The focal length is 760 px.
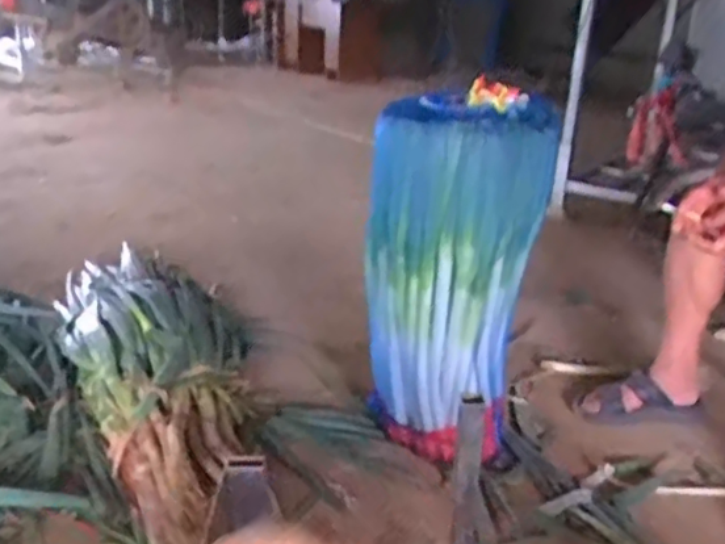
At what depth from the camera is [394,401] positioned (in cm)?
149.1

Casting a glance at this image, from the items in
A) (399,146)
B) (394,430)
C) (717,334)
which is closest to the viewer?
(399,146)

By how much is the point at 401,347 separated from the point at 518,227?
308 mm

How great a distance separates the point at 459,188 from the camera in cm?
124.3

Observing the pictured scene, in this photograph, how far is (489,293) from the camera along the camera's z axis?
52.21 inches

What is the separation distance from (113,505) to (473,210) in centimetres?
78.6

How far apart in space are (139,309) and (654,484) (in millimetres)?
1132

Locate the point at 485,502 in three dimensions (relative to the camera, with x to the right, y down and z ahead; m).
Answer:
(0.217, 0.408, 1.339)

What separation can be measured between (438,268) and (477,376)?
0.770 feet

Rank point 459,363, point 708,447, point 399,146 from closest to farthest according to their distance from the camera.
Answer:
point 399,146
point 459,363
point 708,447

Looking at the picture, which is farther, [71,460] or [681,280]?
[681,280]

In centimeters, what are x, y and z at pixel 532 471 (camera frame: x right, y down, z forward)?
(33.1, 38.8, 147.5)

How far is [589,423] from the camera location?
170.8cm

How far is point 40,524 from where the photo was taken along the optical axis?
1.247 m

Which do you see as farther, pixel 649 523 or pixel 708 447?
pixel 708 447

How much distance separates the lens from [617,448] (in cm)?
161.7

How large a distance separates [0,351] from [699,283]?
4.775ft

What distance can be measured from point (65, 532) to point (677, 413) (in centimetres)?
127.8

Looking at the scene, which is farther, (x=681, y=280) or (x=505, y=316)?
(x=681, y=280)

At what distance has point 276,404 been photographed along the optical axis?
168.3 cm

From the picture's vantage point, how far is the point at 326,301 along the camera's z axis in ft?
7.641

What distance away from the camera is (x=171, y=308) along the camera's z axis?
170.6cm

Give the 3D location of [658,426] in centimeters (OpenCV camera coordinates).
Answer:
(66.4, 34.6, 169.7)
